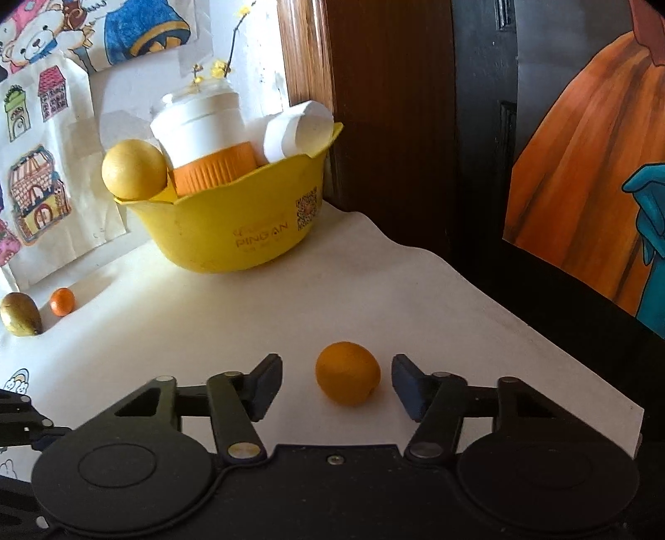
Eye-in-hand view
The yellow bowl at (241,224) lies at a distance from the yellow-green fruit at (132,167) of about 10.7 cm.
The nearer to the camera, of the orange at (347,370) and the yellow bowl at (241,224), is the orange.
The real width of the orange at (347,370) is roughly 3.3 cm.
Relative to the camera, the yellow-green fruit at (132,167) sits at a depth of 19.4 cm.
